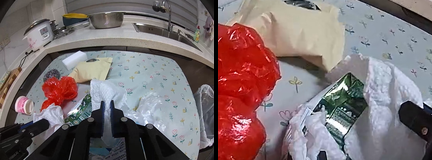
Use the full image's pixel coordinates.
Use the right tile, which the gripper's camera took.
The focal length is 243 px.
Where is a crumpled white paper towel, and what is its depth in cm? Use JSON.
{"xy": [385, 96], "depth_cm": 19.6}
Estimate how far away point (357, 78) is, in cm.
21.1
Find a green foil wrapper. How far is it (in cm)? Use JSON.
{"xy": [342, 103], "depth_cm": 21.3}
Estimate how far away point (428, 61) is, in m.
0.390
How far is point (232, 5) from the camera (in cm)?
30.2
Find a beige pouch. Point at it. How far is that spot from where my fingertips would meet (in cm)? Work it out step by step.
Where the fingertips would meet: at (306, 158), depth ≈ 13.1 cm
Beige pouch: at (302, 29), depth ≈ 25.7 cm
Ahead = object depth - fingertip depth = 25.7 - 13.1 = 12.6 cm
Right of the fingertips ≈ -0.4 cm
Down from the fingertips ≈ -10.7 cm
Total distance = sqrt(ahead^2 + right^2 + down^2) = sqrt(12.6^2 + (-0.4)^2 + (-10.7)^2) = 16.5 cm
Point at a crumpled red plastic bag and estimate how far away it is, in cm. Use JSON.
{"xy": [227, 101], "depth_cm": 15.7}
